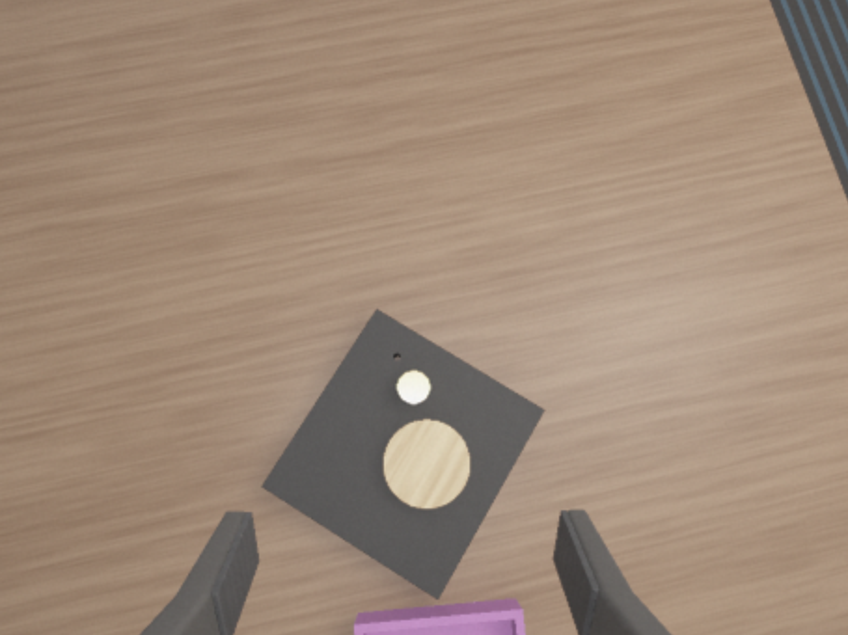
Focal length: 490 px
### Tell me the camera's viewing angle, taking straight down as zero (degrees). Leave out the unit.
14

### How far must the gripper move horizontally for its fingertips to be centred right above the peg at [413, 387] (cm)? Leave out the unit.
5.3

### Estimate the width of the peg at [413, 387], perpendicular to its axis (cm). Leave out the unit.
1.8

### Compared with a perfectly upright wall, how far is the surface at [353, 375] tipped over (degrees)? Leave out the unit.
90

